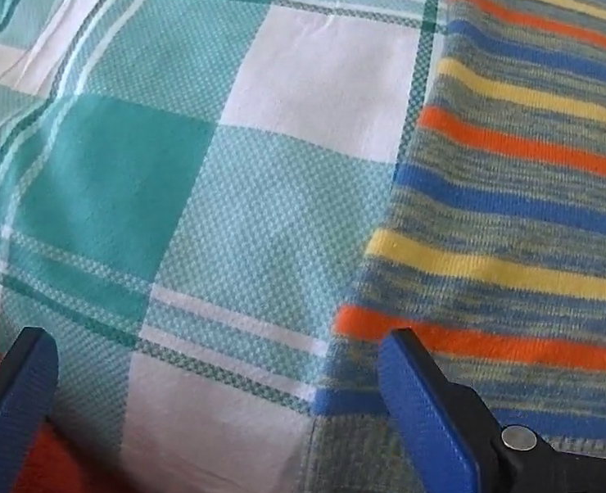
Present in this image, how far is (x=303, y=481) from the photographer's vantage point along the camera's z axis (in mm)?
162

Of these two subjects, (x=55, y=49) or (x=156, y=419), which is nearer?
(x=156, y=419)

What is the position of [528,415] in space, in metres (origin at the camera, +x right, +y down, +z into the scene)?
(0.077, 0.057, 0.151)

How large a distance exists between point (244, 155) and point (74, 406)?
0.127 metres

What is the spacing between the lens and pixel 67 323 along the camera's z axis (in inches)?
7.18

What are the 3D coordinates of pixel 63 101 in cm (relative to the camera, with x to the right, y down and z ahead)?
(-11.1, -6.7, 21.0)

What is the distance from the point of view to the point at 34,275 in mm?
185

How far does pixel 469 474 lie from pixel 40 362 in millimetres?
90

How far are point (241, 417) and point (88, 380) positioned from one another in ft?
0.212

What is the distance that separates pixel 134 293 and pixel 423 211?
109mm

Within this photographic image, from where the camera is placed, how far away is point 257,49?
216 millimetres

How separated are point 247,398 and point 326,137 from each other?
0.103 metres

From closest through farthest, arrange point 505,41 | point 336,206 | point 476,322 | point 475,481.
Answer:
point 475,481
point 476,322
point 336,206
point 505,41

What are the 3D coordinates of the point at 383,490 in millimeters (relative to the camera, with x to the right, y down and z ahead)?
(30, 83, 159)

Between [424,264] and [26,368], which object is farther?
[424,264]

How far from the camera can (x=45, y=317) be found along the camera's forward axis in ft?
0.604

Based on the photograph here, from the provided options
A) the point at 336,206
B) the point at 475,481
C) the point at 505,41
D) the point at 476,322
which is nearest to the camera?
the point at 475,481

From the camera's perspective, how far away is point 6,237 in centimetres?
18.8

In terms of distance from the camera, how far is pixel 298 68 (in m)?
0.210

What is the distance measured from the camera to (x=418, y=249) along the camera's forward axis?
0.565 feet

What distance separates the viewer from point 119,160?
195mm

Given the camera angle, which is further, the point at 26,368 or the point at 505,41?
the point at 505,41

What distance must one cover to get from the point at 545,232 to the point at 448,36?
0.096 m
